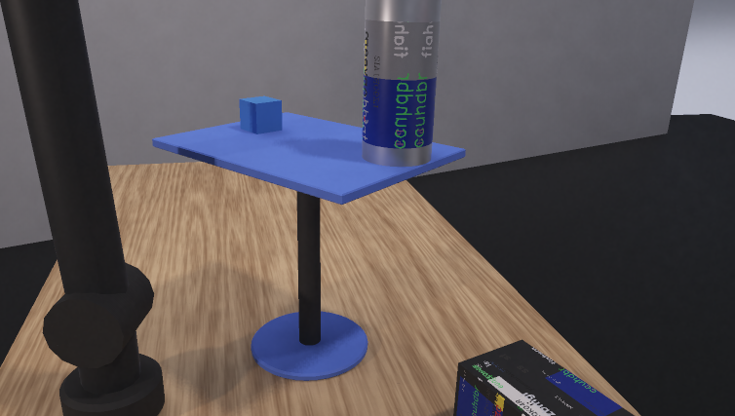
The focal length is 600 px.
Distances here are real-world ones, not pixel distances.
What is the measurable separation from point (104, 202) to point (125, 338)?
105 millimetres

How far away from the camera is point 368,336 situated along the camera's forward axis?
0.64 metres

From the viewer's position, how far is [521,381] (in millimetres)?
465

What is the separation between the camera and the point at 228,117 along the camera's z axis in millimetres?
2845

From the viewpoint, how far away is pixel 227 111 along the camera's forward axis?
2833 mm

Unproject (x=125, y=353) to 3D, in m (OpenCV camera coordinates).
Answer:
(-0.194, 0.116, 0.483)

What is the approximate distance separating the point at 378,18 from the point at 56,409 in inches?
16.64

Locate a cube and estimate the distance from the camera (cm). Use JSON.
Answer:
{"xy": [260, 114], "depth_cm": 56.5}

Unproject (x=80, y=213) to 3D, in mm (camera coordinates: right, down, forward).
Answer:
(-205, 4, 431)

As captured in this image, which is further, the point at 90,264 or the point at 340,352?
the point at 340,352

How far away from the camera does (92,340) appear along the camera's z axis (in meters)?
0.45

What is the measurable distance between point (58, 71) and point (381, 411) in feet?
1.20

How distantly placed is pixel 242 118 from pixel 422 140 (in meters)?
0.20

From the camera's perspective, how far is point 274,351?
1.943 feet

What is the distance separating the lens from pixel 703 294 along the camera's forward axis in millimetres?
2273

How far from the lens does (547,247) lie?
104.14 inches
